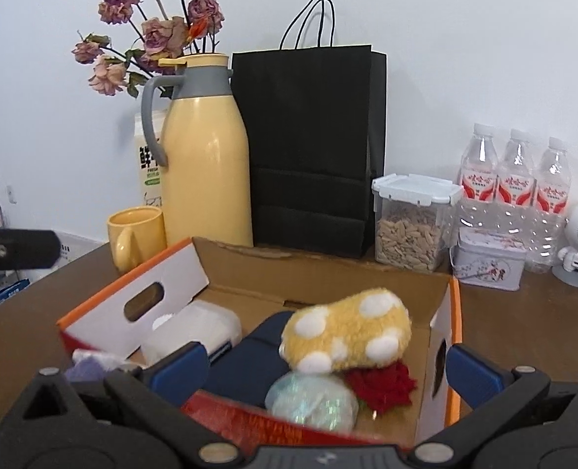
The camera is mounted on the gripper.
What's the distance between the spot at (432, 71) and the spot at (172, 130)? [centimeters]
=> approx 41.6 centimetres
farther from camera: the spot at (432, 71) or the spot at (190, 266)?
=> The more distant is the spot at (432, 71).
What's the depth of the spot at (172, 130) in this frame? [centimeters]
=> Somewhere near 48.1 centimetres.
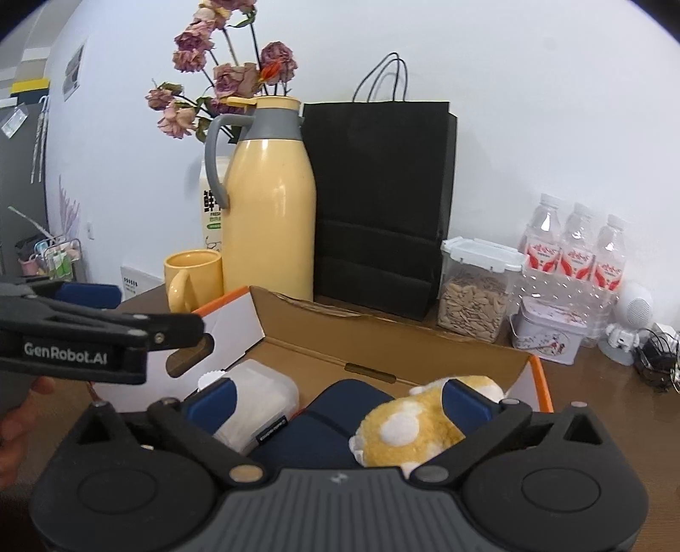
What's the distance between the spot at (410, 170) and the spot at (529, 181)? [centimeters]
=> approx 21.4 centimetres
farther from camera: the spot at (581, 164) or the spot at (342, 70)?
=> The more distant is the spot at (342, 70).
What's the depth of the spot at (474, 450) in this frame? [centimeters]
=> Somewhere near 6.4 centimetres.
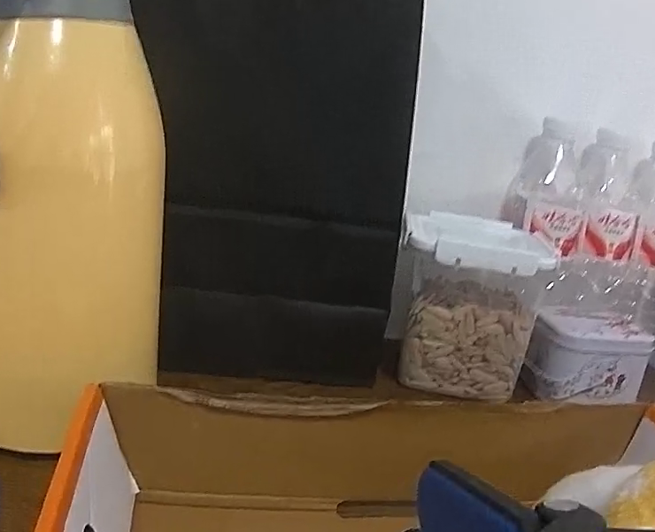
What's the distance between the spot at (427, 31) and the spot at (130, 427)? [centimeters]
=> approx 43.0 centimetres
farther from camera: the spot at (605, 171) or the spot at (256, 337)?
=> The more distant is the spot at (605, 171).
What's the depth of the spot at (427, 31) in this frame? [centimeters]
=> Somewhere near 56.5 centimetres.
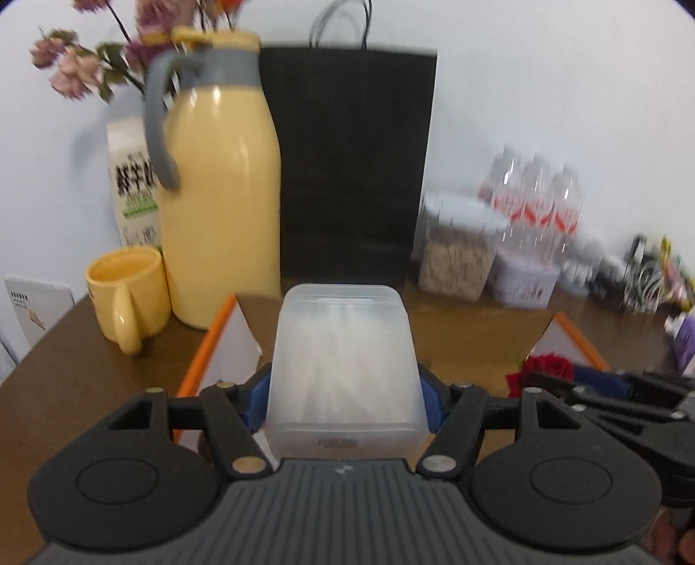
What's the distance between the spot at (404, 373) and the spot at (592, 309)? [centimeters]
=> approx 54.0 centimetres
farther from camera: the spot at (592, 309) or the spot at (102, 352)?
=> The more distant is the spot at (592, 309).
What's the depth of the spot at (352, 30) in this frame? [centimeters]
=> Somewhere near 38.1 centimetres.
